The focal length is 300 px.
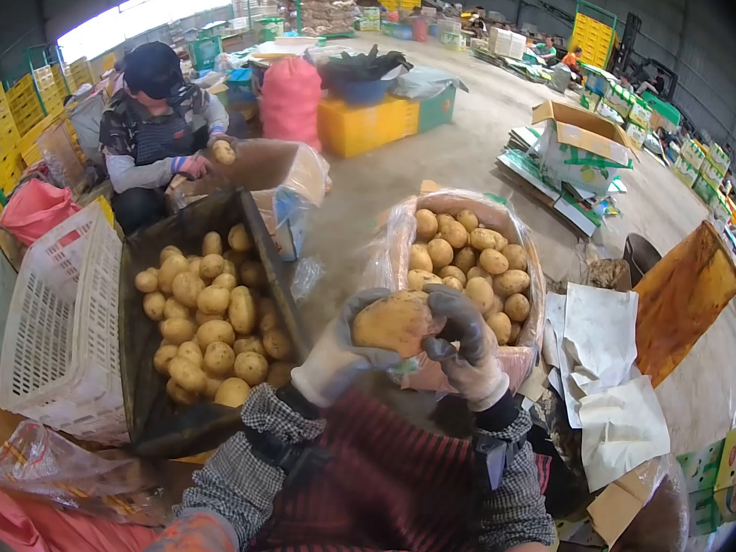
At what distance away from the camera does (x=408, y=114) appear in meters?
1.587

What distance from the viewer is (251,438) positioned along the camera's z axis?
29.2 centimetres

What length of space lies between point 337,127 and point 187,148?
31.30 inches

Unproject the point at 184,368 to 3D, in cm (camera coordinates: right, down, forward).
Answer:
(-35.5, 18.1, 48.2)

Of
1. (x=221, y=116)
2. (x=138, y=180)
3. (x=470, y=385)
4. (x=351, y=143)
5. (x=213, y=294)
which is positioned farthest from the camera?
(x=351, y=143)

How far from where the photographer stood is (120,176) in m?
0.655

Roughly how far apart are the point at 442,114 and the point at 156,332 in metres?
2.087

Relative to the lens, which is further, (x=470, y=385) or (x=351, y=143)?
(x=351, y=143)

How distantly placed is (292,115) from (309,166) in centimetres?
48.3

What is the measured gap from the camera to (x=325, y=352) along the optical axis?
0.320 m

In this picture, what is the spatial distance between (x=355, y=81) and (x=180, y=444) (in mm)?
1588

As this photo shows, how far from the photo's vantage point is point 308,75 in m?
1.146

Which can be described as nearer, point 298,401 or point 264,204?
point 298,401

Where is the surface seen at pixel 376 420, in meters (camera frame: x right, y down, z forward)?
(0.015, 0.214, 0.407)

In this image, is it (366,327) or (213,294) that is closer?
(366,327)

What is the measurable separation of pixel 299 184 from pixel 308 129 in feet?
1.987

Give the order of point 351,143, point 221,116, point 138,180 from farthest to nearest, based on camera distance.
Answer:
point 351,143 > point 221,116 > point 138,180

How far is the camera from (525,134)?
1583 millimetres

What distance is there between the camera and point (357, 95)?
1.336m

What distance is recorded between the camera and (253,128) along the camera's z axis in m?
1.660

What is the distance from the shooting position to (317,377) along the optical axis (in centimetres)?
31.0

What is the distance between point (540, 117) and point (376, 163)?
95.1 centimetres

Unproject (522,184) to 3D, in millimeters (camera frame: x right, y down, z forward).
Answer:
(870, -510, 1454)
